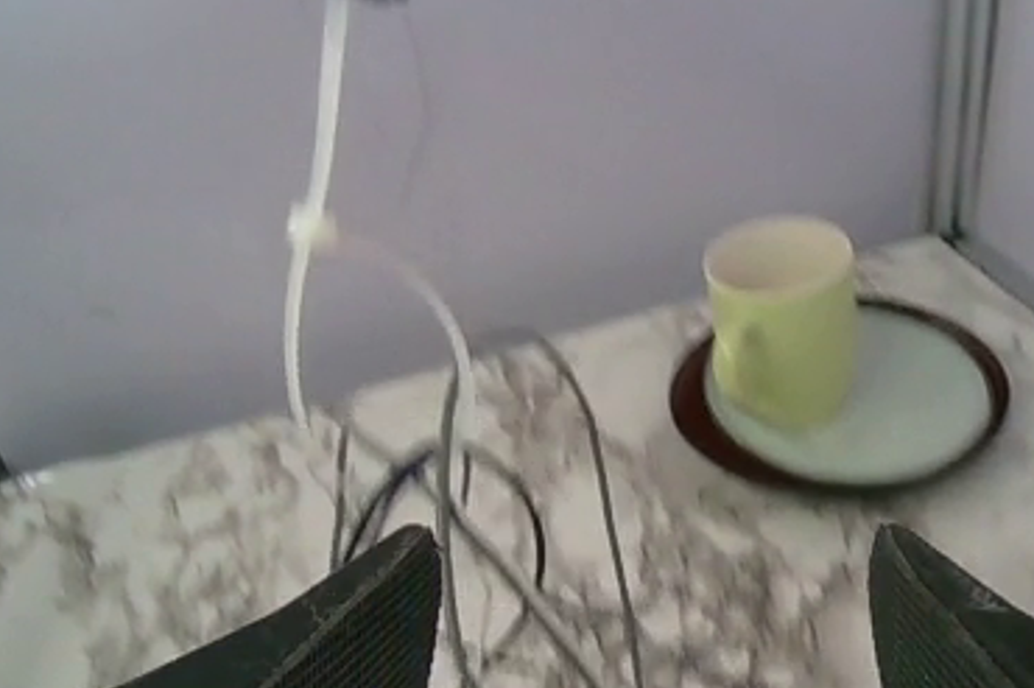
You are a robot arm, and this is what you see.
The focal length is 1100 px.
[request] What's the biggest dimension of the yellow-green cup at [769, 264]?
[reply] It measures roughly 121 millimeters.
[request] I'm wondering whether the yellow-green cup at [769, 264] is less wide than 200 millimeters.
[reply] Yes.
